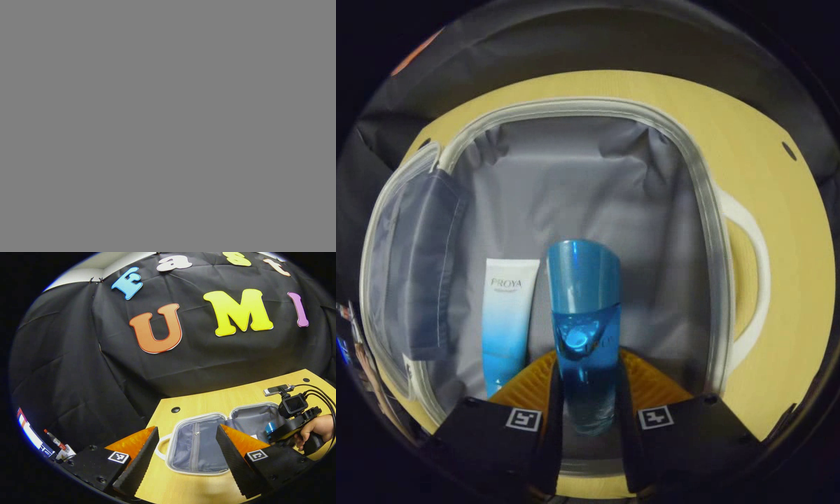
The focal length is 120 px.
The point at <267, 316> lies at roughly 36.8 cm from the camera.
Comparing the point at <223, 411> and the table at <212, 402>, the smaller distance from the camera belongs to the point at <223, 411>.
Checking the small white suitcase at <195, 444> against the point at <124, 362>, the farther from the camera turns out to be the point at <124, 362>.
